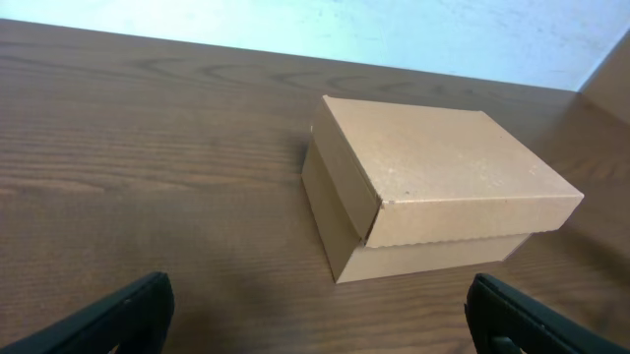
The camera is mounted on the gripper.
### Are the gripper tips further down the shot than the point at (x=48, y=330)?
No.

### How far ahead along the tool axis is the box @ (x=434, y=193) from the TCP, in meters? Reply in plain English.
The gripper's remaining advance to be level with the box @ (x=434, y=193) is 0.119 m.

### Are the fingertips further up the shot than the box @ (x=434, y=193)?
No.

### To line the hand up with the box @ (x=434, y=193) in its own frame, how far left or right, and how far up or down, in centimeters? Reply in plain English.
The sideways and vertical offset from the gripper's axis to the box @ (x=434, y=193) is 8.0 cm to the right and 3.3 cm down.

